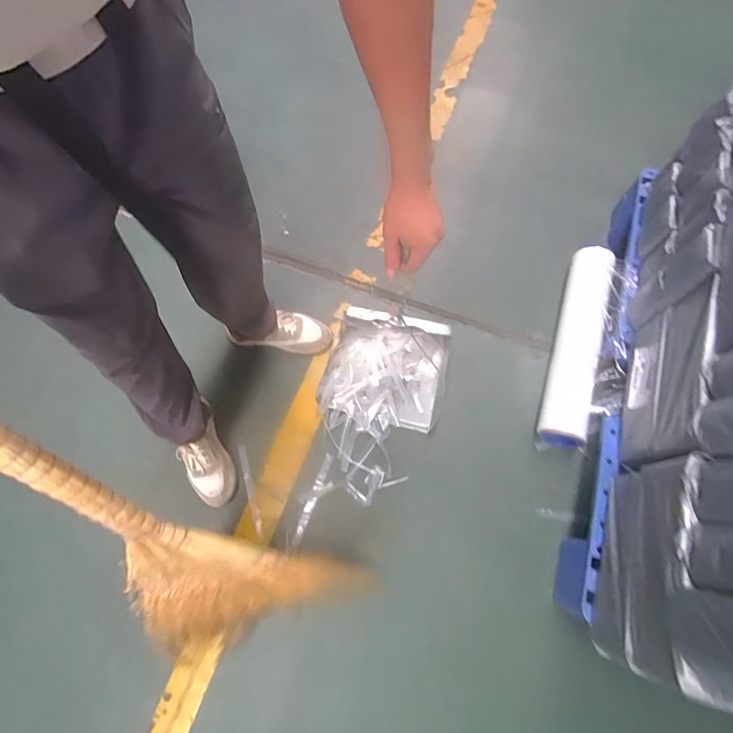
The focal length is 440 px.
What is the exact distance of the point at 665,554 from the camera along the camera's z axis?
0.64m

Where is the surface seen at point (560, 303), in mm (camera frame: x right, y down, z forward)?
(512, -166, 1154)

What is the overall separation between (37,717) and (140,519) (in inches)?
42.23

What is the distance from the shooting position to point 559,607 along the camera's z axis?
920mm

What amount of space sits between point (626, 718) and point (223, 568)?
76.9 centimetres

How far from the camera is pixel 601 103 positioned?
146.2 centimetres

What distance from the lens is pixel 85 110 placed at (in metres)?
0.41

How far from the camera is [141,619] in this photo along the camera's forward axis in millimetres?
776

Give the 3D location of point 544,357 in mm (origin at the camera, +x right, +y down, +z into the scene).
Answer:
(447, -23, 1098)

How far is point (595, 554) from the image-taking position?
83.7 centimetres

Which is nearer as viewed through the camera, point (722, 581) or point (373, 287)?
point (722, 581)

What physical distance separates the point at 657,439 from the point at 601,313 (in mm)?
372

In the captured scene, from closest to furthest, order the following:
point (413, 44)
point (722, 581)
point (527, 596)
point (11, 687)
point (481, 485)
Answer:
point (413, 44) < point (722, 581) < point (527, 596) < point (481, 485) < point (11, 687)

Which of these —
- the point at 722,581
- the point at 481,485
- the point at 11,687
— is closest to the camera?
the point at 722,581

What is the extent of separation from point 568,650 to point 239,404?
0.90 metres

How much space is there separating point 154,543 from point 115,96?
0.57 metres

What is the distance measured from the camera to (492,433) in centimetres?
107.0

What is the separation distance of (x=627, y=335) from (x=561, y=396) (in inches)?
7.54

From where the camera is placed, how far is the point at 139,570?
0.69 m

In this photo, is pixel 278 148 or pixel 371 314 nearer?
pixel 371 314

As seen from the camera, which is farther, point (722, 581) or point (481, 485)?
point (481, 485)

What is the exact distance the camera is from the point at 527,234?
4.377 ft

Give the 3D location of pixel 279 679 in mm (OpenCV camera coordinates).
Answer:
(-192, 686, 957)
